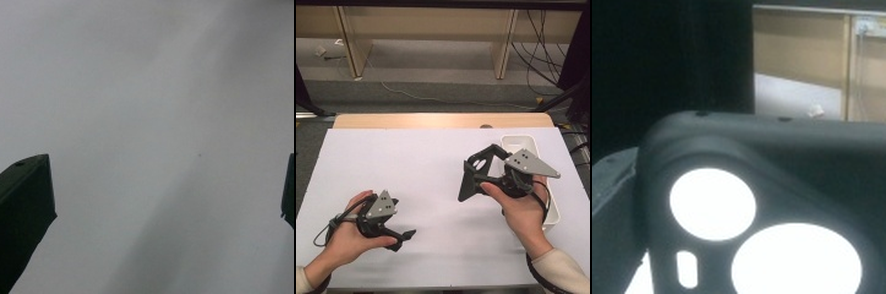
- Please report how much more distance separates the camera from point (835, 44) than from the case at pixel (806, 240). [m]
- 1.63 metres
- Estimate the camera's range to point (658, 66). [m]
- 1.55 metres
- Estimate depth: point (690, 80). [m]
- 1.62 metres
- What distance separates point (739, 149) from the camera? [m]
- 0.08 metres
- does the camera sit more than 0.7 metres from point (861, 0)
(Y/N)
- Y
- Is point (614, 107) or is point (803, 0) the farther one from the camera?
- point (614, 107)
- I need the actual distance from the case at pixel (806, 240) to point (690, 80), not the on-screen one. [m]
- 1.58 metres
